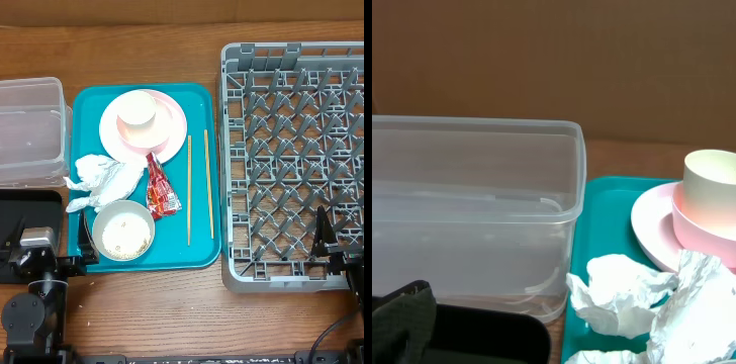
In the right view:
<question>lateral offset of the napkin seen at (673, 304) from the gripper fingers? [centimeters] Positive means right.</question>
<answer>5.0</answer>
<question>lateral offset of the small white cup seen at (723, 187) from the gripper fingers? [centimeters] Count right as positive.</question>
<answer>11.9</answer>
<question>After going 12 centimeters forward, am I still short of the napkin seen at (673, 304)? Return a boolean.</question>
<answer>false</answer>
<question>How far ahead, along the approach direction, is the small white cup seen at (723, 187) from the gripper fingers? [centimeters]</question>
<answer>19.9</answer>
